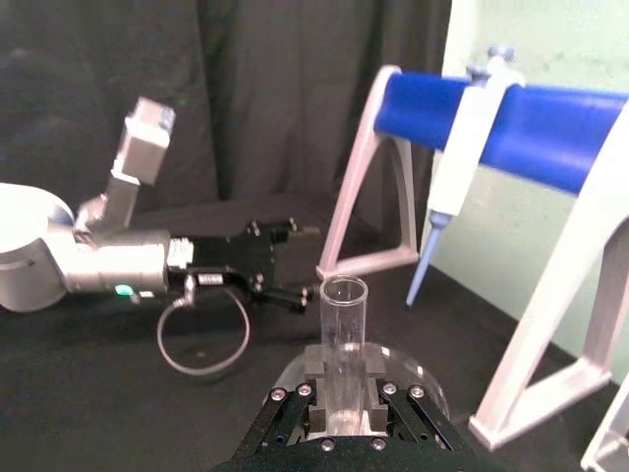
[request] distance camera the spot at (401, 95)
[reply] approximately 435 millimetres
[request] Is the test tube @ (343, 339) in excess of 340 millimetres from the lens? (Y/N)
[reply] N
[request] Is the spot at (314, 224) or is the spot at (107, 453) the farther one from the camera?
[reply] the spot at (314, 224)
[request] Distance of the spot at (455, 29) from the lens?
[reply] approximately 791 millimetres
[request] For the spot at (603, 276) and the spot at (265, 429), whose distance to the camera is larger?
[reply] the spot at (603, 276)
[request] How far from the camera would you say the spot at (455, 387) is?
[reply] approximately 383 millimetres
